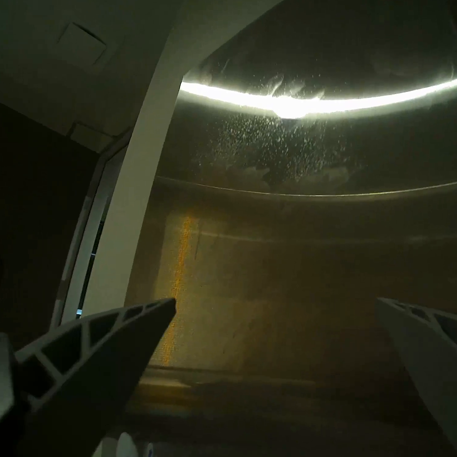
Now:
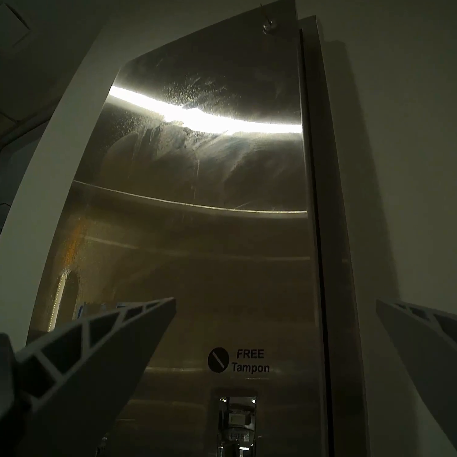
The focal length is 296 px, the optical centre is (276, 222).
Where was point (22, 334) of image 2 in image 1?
hidden
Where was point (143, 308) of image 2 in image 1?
on the gripper
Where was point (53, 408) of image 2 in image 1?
on the gripper
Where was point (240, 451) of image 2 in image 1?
out of view
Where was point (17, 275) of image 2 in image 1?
hidden
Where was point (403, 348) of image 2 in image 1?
on the gripper
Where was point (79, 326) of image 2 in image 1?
on the gripper
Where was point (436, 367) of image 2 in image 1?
on the gripper
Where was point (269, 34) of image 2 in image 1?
out of view
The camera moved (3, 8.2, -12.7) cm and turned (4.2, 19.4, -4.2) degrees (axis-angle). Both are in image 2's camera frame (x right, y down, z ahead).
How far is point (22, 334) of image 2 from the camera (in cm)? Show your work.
Match in image 1: hidden, so can't triangulate
Depth by eye: about 34.3 cm
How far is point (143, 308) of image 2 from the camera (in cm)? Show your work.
Match in image 1: it moves with the camera, so can't triangulate
Depth by eye: about 9.1 cm
